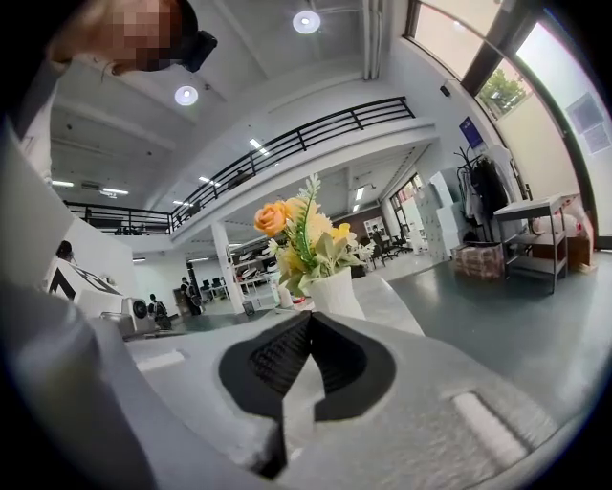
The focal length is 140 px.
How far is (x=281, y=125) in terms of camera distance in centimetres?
461.5

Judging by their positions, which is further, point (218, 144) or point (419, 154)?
point (218, 144)

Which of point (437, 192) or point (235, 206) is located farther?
point (235, 206)

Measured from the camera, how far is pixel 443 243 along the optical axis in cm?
354.0

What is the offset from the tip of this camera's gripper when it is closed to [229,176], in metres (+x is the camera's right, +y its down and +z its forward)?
(-3.185, -2.605, 5.242)

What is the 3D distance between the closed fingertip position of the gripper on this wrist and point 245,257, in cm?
540.9

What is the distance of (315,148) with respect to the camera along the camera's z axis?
12.346ft

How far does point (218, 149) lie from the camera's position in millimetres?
5763

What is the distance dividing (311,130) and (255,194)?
276.7 centimetres

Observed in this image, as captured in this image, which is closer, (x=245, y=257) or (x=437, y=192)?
(x=437, y=192)

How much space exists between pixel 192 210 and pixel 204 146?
307.0 centimetres

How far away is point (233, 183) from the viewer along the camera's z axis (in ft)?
16.853

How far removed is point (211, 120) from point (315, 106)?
4646mm

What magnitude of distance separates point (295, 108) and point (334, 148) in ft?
9.416

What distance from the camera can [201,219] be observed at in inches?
202.93

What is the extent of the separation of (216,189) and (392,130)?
6511 millimetres

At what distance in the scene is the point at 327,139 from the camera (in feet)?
13.162

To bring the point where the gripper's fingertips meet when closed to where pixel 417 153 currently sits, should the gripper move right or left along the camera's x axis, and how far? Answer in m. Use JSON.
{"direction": "right", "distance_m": 3.978}

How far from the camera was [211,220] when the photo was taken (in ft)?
16.380

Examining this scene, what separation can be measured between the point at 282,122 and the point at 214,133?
10.893 ft

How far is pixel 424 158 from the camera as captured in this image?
3953mm

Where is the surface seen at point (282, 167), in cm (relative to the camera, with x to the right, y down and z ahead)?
(-73.2, -208.1, 403.5)

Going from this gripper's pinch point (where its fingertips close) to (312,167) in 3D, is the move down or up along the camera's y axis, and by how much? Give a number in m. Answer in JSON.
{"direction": "up", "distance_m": 2.080}

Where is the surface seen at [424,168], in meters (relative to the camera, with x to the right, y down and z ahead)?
(4.285, -2.551, 4.203)

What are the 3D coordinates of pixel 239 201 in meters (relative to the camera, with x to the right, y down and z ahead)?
(-2.299, -1.253, 4.609)
